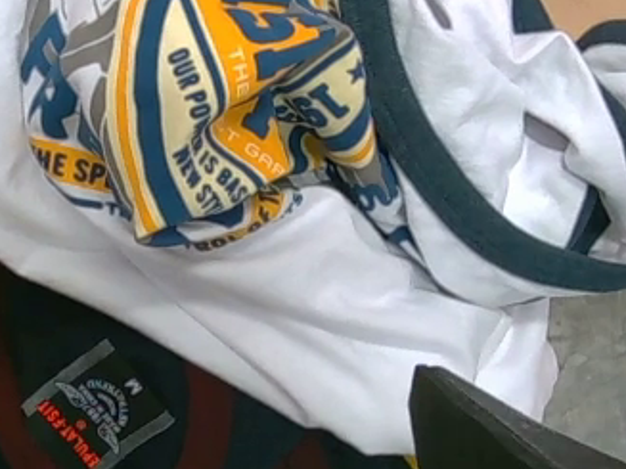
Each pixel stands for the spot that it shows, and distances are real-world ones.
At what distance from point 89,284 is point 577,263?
18.2 centimetres

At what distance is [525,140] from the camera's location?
0.29 meters

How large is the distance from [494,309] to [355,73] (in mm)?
129

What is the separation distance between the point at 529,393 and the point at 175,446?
0.16 meters

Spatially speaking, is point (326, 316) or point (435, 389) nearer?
point (435, 389)

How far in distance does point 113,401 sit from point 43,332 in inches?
1.59

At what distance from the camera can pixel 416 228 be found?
27.8 cm

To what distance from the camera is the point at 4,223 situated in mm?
243

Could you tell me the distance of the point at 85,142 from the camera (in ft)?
0.70

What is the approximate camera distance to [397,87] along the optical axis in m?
0.26

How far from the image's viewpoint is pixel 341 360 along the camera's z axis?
26.6 cm

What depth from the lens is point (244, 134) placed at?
212 mm

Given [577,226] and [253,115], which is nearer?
[253,115]

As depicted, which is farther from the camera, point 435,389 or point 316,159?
point 316,159

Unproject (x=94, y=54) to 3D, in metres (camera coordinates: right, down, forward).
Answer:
(-0.059, -0.049, 0.201)

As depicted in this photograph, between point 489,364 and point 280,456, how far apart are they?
10.4cm

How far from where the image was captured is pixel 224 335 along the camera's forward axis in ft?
0.85

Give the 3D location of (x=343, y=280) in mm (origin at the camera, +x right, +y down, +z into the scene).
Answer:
(10, 16, 261)

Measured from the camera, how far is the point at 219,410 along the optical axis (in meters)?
0.28

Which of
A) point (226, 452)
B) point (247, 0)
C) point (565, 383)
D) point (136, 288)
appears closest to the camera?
point (247, 0)

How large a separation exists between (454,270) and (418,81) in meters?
0.07

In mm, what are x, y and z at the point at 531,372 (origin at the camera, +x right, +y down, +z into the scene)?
(97, 62, 346)

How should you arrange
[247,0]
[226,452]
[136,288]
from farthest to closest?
1. [226,452]
2. [136,288]
3. [247,0]
